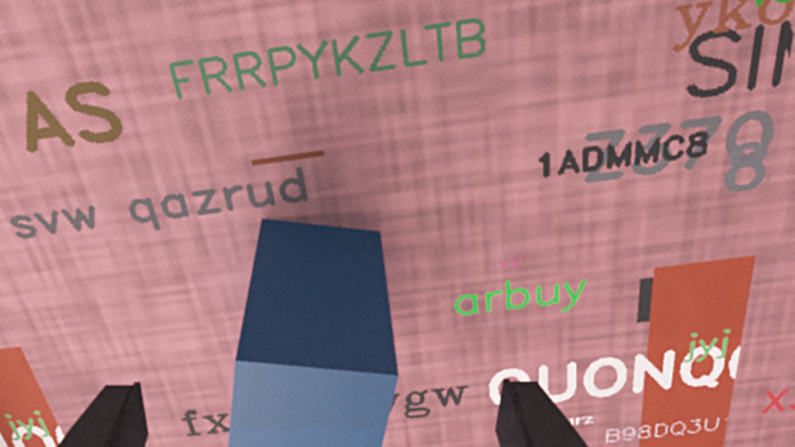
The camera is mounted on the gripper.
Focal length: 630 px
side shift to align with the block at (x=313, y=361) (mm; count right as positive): -2
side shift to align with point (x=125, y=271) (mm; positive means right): -58
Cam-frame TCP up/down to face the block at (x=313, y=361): up
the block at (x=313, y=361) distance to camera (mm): 130
